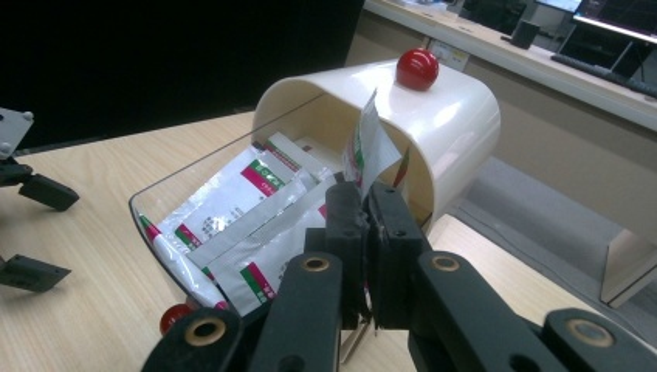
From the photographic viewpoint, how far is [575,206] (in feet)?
6.33

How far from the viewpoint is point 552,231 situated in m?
1.67

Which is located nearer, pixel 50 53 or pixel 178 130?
pixel 178 130

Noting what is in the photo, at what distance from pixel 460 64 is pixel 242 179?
1.44 m

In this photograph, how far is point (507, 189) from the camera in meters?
1.90

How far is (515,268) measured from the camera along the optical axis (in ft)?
1.40

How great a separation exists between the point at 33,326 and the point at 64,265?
56mm

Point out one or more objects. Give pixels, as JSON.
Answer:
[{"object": "clear tray", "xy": [141, 208]}]

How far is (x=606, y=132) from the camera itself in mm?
1198

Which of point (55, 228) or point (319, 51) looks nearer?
point (55, 228)

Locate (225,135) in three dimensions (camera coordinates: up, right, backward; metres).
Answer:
(0.075, -0.154, -0.506)

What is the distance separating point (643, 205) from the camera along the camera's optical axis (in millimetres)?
1207

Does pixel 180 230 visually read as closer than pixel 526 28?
Yes

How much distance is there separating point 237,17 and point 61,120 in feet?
1.69

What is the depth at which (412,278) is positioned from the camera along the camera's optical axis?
7.4 cm

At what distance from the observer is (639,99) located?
3.727 ft

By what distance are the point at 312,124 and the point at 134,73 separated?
2.465 feet

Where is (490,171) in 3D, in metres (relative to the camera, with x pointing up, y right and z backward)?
(0.087, 0.982, -2.030)
